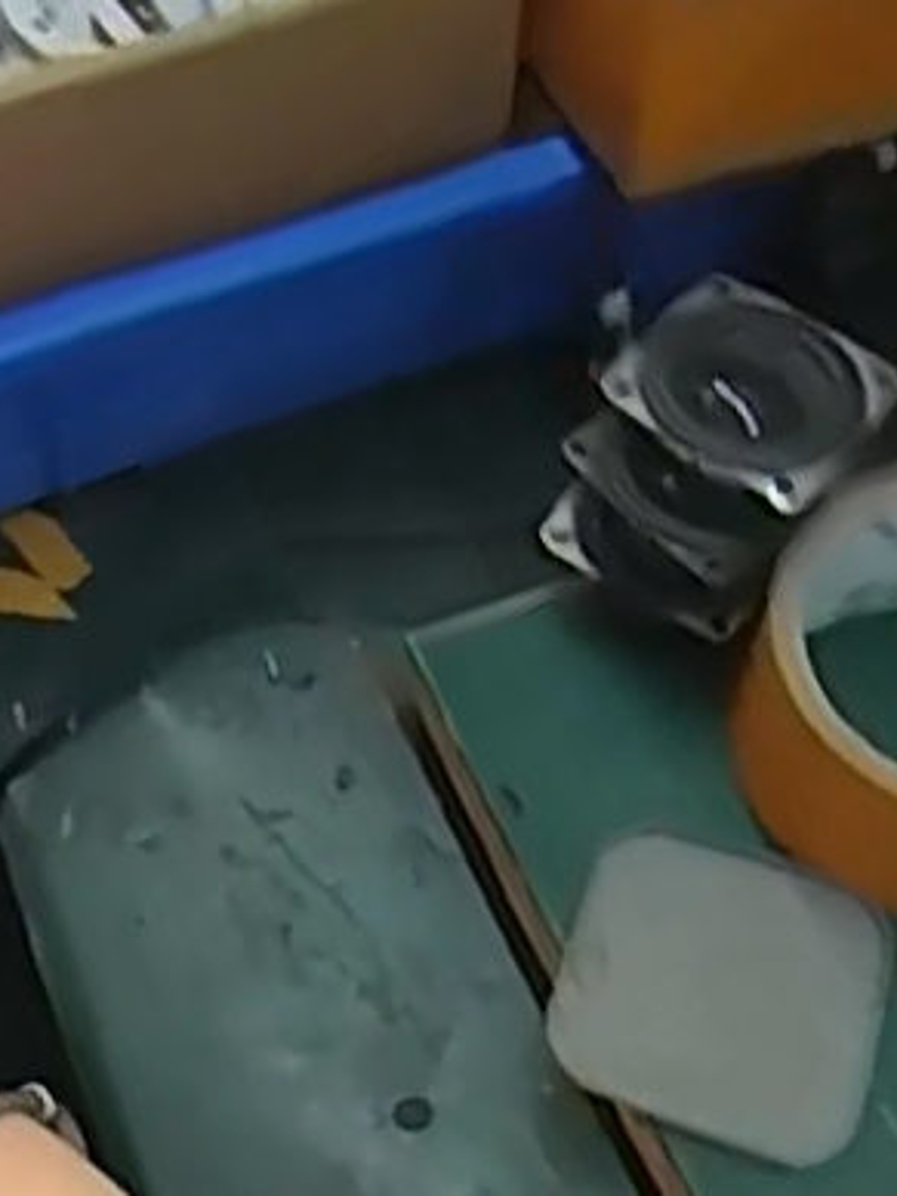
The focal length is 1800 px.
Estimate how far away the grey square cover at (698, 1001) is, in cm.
39.4
